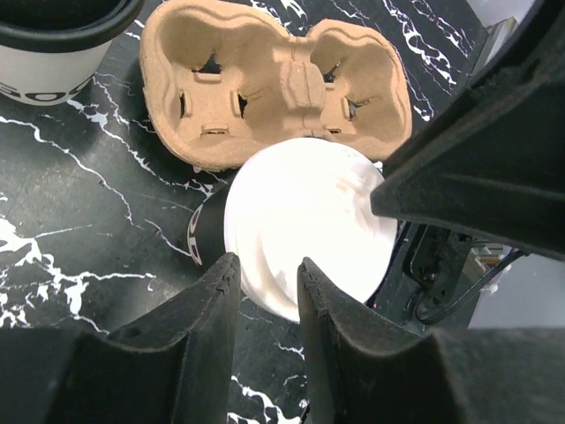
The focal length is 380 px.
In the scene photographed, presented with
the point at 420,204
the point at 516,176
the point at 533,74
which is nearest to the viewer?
the point at 533,74

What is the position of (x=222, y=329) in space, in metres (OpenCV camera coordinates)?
(-0.016, 0.032, 0.103)

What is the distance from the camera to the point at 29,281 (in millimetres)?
210

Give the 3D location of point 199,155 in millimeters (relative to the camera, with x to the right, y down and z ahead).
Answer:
(-48, -33, 220)

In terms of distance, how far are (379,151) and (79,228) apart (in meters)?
0.217

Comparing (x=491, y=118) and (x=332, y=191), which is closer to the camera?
(x=491, y=118)

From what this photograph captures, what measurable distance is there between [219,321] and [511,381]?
0.078 metres

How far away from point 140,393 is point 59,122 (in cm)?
22.4

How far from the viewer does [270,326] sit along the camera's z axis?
0.943 ft

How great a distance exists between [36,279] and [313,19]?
0.295 meters

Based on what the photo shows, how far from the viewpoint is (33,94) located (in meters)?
0.196

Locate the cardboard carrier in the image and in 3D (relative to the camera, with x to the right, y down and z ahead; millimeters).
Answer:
(276, 79), at (-4, -89, 258)

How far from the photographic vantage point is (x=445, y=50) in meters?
0.435

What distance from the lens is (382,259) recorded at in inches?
7.36

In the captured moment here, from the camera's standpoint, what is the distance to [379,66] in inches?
12.67

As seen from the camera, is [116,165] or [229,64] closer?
[116,165]

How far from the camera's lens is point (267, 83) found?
26.4 centimetres

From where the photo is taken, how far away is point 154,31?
0.214 meters
